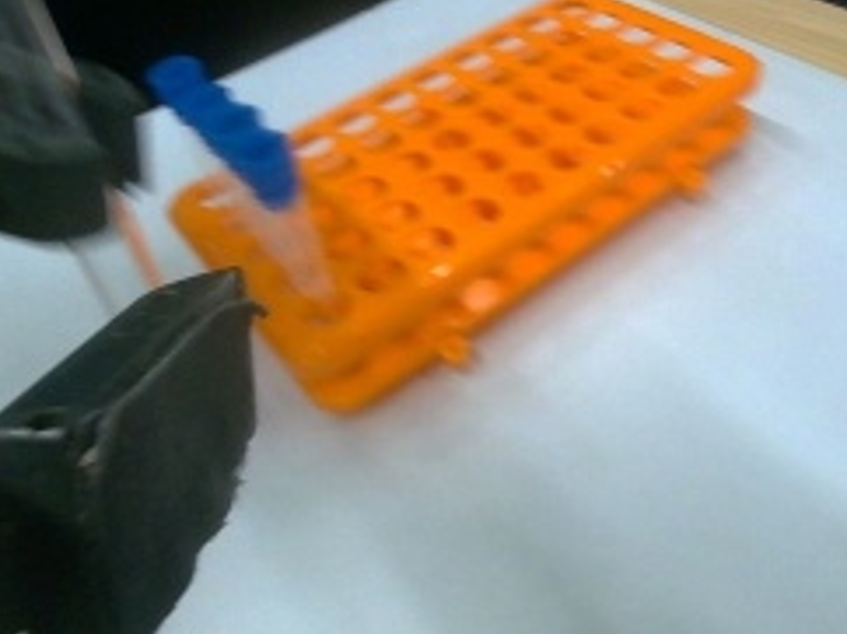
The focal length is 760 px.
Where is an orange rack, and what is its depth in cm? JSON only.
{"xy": [477, 173], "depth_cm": 30.4}
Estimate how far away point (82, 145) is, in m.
0.134
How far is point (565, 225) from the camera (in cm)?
31.4
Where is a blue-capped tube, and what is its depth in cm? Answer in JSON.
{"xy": [260, 190], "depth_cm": 21.6}
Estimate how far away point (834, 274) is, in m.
0.307
